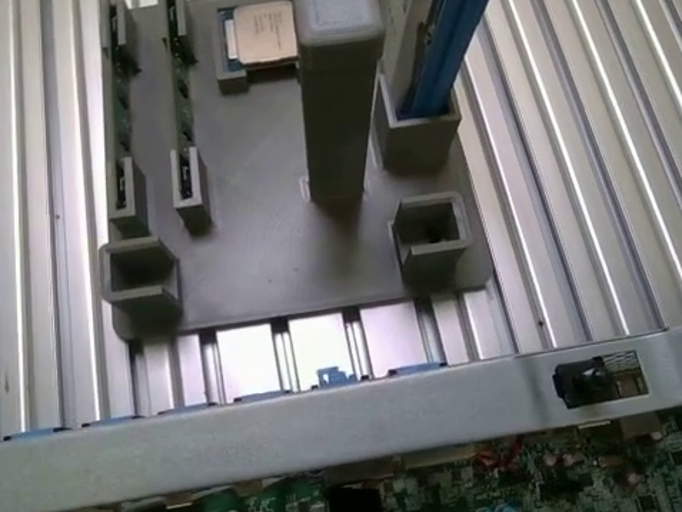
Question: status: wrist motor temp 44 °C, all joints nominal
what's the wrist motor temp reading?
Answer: The wrist motor temp is 44 °C.

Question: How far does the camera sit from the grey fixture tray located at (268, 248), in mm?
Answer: 314

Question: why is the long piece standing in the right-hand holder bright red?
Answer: It isn't red, it's blue.

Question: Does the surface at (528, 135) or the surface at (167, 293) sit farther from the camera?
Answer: surface at (528, 135)

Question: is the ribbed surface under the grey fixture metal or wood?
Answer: It looks like metal.

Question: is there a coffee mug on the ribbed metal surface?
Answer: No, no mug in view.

